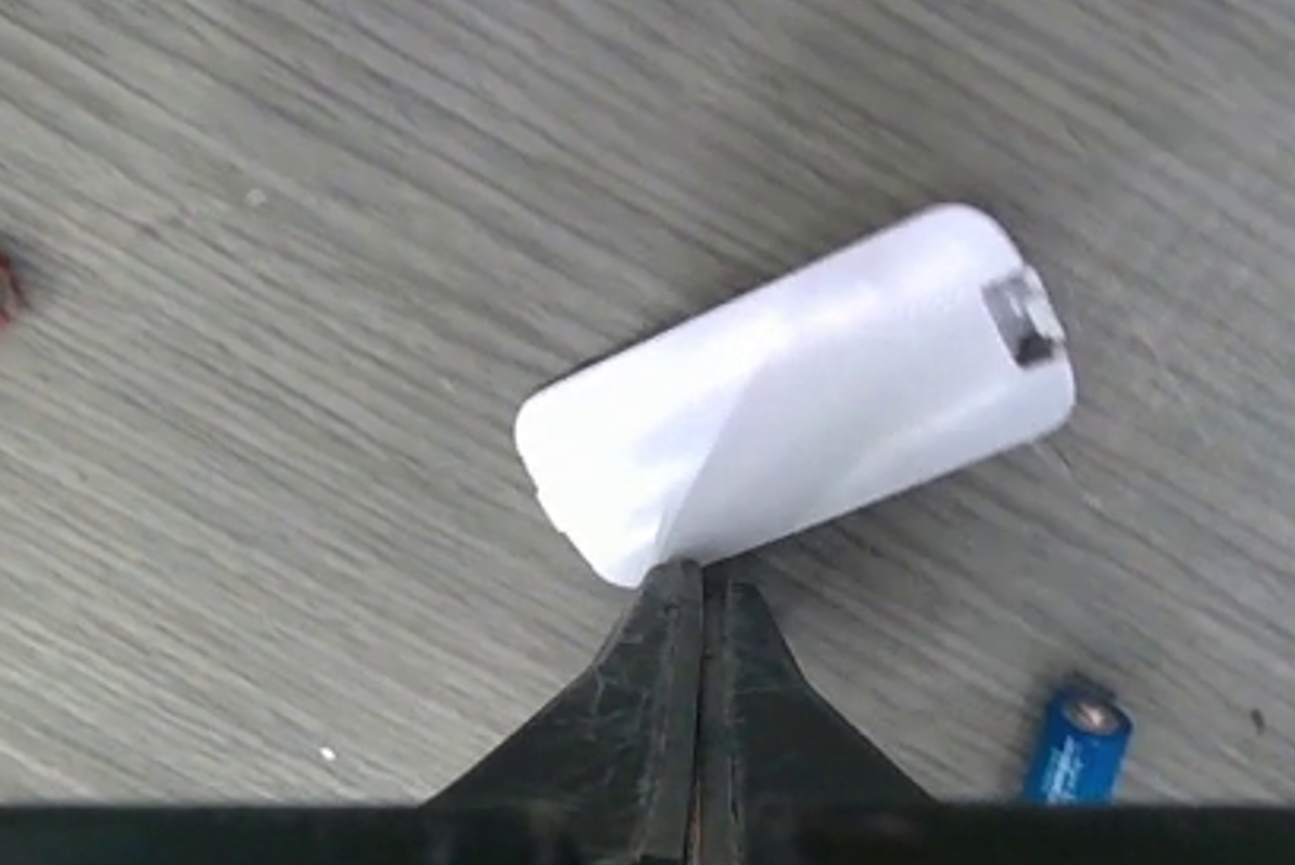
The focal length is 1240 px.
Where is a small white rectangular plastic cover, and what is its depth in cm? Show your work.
Position in the image: (897, 362)
Edges: (549, 513), (1045, 296)
Size in pixels = sqrt((1045 - 549)**2 + (513 - 296)**2) = 541 px
Real size ~ 6.0 cm
Distance from the camera = focal length * real size / size in pixels = 1240 * 6.0 / 541 = 13.8 cm
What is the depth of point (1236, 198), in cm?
12.5
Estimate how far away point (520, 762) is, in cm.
8.8
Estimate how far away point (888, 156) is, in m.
0.128
